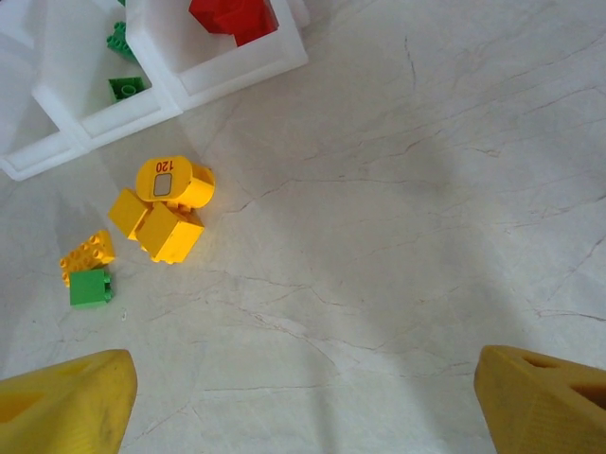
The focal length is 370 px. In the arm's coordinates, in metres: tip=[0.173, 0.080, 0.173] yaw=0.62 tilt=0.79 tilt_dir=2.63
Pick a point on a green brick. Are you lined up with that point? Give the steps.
Green brick: at (89, 286)
Going straight down, the gripper lands at: (405, 336)
Offset right in the image ≈ -0.283 m
Offset up in the image ≈ 0.042 m
Image right, in the arm's axes = (cos(yaw), sin(yaw)) = (cos(0.62), sin(0.62)) = (0.814, 0.581)
Image up, in the arm's axes = (-sin(yaw), cos(yaw)) = (-0.581, 0.814)
Move = offset right × image right + offset up × image up = -0.283 × (0.814, 0.581) + 0.042 × (-0.581, 0.814) = (-0.255, -0.130) m
Goal = tip + move = (0.173, 0.080) + (-0.255, -0.130) = (-0.082, -0.050) m
Distance to move = √((-0.255)² + (-0.130)²) = 0.286 m
Lined up (within 0.02 m)? 0.286 ≥ 0.02, so no
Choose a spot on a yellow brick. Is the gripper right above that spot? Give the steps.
Yellow brick: at (169, 234)
Going straight down, the gripper lands at: (405, 336)
Offset right in the image ≈ -0.175 m
Offset up in the image ≈ 0.079 m
Image right, in the arm's axes = (cos(yaw), sin(yaw)) = (cos(0.62), sin(0.62)) = (0.814, 0.581)
Image up, in the arm's axes = (-sin(yaw), cos(yaw)) = (-0.581, 0.814)
Move = offset right × image right + offset up × image up = -0.175 × (0.814, 0.581) + 0.079 × (-0.581, 0.814) = (-0.188, -0.037) m
Goal = tip + move = (0.173, 0.080) + (-0.188, -0.037) = (-0.015, 0.043) m
Distance to move = √((-0.188)² + (-0.037)²) = 0.192 m
Lined up (within 0.02 m)? 0.192 ≥ 0.02, so no
